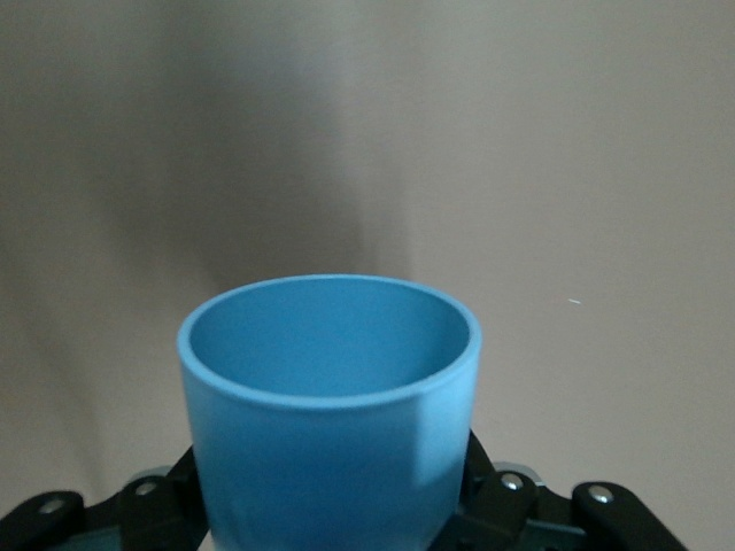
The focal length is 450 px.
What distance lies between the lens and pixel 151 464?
8.86 inches

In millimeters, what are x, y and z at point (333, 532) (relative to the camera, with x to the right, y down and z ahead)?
(-8, 55, 95)

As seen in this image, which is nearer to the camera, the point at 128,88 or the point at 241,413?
the point at 241,413

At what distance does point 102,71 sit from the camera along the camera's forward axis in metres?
0.212

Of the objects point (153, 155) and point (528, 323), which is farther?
point (528, 323)

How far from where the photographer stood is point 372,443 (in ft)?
0.296

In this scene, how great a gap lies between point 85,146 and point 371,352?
17.4 cm

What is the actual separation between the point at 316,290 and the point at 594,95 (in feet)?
0.614

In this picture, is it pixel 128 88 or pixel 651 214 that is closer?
pixel 128 88

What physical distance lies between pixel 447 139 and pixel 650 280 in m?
0.139

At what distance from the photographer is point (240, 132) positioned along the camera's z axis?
0.726 ft

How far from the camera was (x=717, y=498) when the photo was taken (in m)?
0.264

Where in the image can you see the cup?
(333, 392)

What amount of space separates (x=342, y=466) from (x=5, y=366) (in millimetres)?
213

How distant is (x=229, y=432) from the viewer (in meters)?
0.093

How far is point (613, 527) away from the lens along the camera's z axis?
9.3 cm

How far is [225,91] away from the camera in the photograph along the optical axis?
8.63 inches

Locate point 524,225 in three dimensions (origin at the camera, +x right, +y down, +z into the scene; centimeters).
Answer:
(8.2, -2.8, 23.8)
